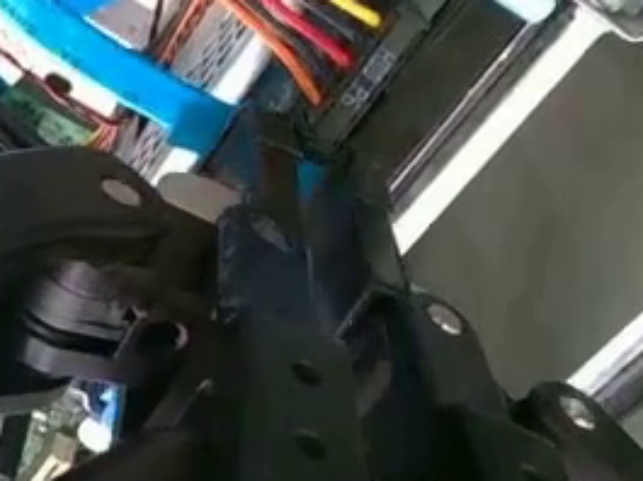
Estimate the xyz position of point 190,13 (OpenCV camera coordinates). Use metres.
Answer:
(-0.031, -0.054, 0.227)

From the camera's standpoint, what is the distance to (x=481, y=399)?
114 millimetres

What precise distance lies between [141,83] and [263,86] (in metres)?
0.022

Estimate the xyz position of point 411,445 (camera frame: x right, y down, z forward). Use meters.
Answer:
(0.010, 0.023, 0.109)

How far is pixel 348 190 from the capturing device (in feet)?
0.474

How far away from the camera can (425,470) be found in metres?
0.104

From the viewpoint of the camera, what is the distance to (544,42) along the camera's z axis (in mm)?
155

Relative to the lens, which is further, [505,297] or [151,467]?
[505,297]

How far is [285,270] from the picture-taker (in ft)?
0.369

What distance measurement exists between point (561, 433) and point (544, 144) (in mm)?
161

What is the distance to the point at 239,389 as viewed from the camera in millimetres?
85

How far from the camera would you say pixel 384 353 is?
4.81 inches

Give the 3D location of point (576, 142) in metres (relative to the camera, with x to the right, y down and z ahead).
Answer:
(0.064, -0.025, 0.252)

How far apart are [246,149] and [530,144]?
0.490 feet

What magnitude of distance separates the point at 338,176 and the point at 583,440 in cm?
5.5

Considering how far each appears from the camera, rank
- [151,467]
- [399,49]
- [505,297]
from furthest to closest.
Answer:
1. [505,297]
2. [399,49]
3. [151,467]

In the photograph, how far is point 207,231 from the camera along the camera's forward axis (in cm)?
11.6

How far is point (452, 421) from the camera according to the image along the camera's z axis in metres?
0.103

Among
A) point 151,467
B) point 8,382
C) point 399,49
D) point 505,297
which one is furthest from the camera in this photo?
point 505,297

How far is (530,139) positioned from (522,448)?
0.612 feet

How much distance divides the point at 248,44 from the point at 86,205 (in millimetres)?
65

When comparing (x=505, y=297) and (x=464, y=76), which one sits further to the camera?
(x=505, y=297)
